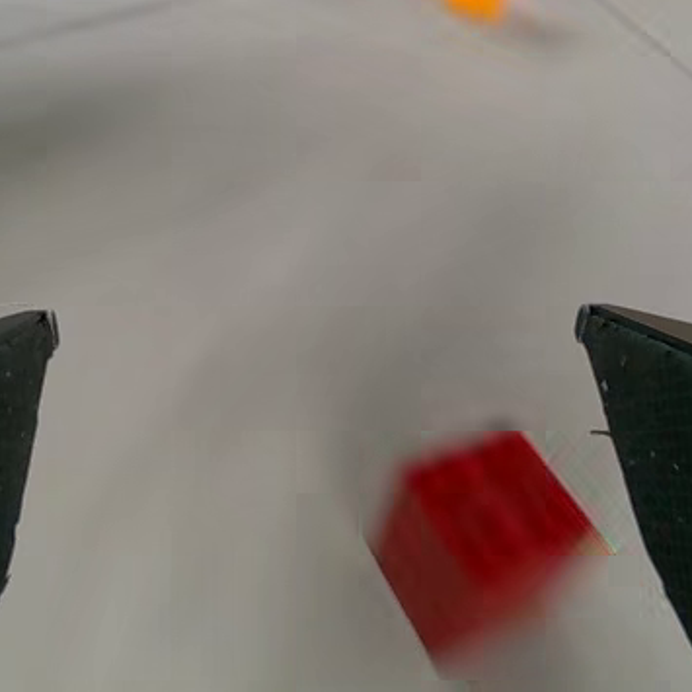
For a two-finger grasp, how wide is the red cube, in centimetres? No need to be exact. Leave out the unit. 5
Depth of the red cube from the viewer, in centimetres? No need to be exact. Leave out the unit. 15
